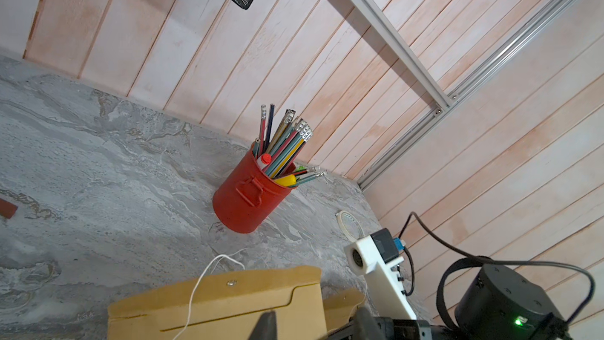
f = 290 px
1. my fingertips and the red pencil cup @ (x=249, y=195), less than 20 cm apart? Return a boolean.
False
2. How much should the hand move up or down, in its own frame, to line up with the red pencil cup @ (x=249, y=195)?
15.2 cm down
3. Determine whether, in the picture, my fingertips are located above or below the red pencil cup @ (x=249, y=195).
Below
